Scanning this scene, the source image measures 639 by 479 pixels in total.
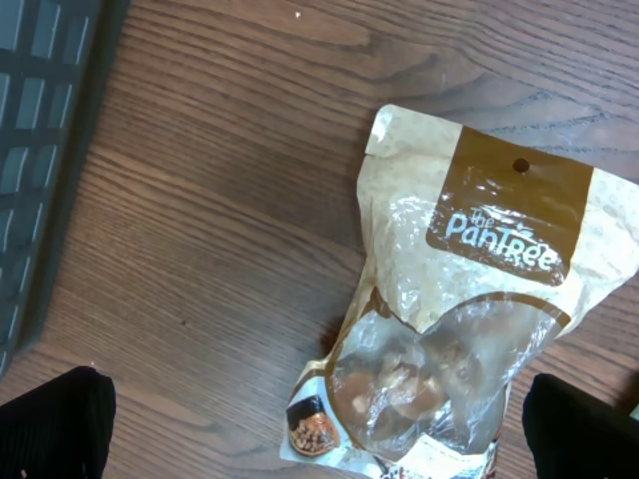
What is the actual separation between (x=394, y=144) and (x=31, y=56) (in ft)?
0.587

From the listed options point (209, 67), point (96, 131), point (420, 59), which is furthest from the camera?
point (96, 131)

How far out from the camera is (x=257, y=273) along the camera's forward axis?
0.942ft

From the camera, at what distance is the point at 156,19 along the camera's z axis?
0.268m

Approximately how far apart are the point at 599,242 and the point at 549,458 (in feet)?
0.529

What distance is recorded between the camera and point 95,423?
0.094m

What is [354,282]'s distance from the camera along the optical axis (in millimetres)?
276

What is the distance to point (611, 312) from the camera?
0.817ft

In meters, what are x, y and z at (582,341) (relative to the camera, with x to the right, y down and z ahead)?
(0.156, 0.060, 0.255)

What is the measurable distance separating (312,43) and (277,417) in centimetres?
24.8

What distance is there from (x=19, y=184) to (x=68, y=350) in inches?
6.19

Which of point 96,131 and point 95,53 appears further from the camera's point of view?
point 96,131

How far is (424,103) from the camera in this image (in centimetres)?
24.9

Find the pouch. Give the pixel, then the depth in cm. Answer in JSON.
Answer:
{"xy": [485, 306], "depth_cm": 22.7}

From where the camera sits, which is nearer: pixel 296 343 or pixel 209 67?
pixel 209 67

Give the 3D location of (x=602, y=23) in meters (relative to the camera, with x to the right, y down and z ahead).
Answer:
(0.148, -0.114, 0.226)

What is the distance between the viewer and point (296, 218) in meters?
0.275

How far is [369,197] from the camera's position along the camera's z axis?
231 millimetres
